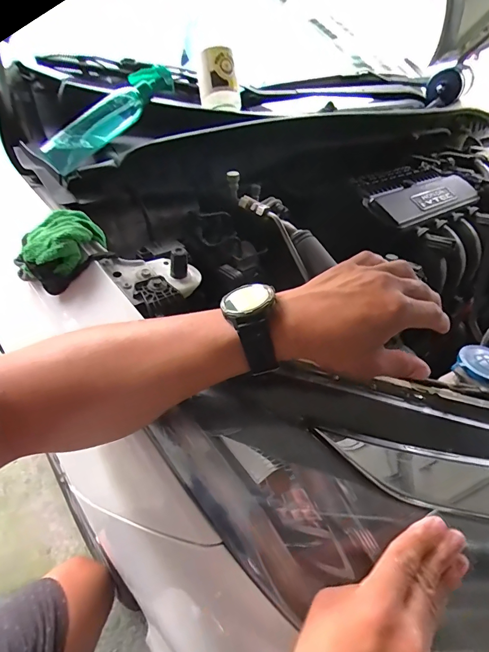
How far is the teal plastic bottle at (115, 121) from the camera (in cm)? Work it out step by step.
Opposite edges: (52, 167), (170, 71)
Actual size ≈ 22.3 cm
Size in pixels = sqrt((170 - 52)^2 + (167 - 71)^2) = 152 px
Focal length ≈ 390 px
Depth = focal length * actual size / size in pixels = 390 * 22.3 / 152 = 57.2 cm
